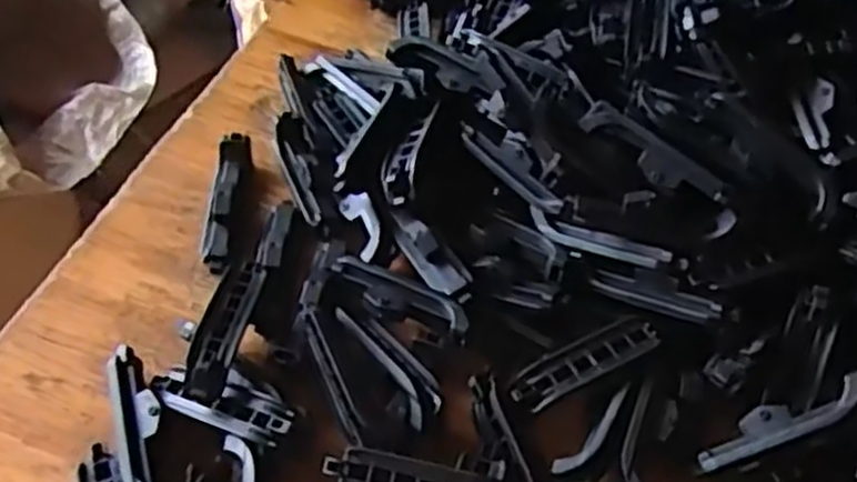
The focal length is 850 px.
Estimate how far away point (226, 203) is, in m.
0.40
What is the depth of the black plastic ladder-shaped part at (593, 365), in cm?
35.3
